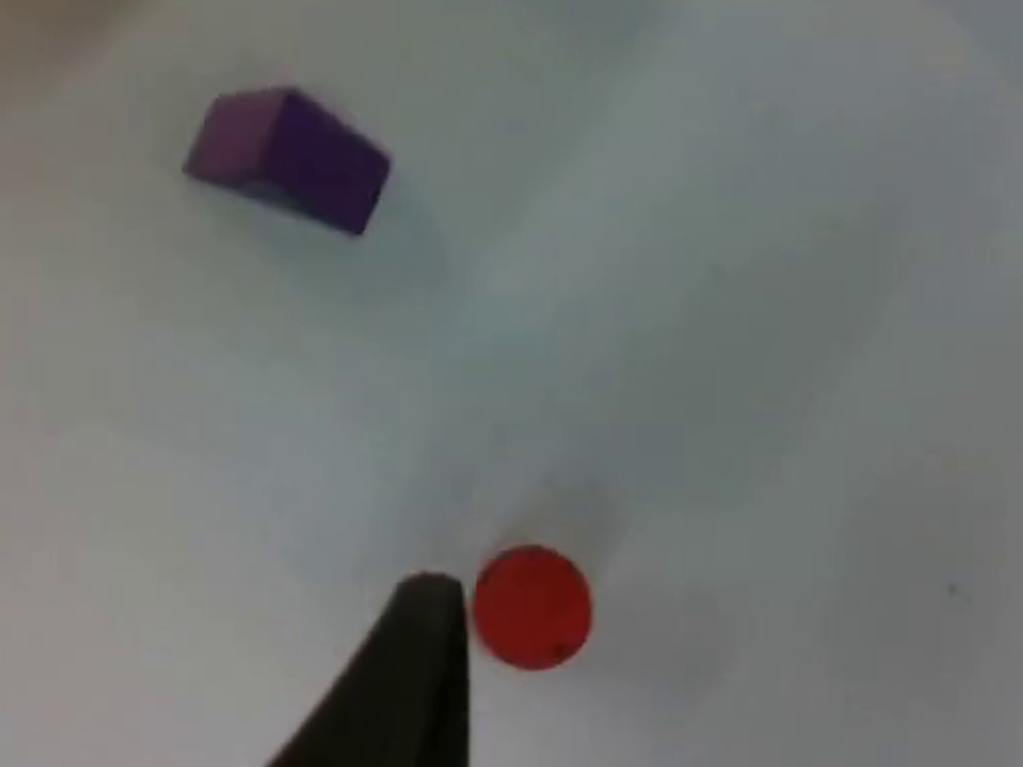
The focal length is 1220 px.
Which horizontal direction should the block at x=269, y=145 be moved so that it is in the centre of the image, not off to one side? Right
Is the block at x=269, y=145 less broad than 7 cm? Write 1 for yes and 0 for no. 1
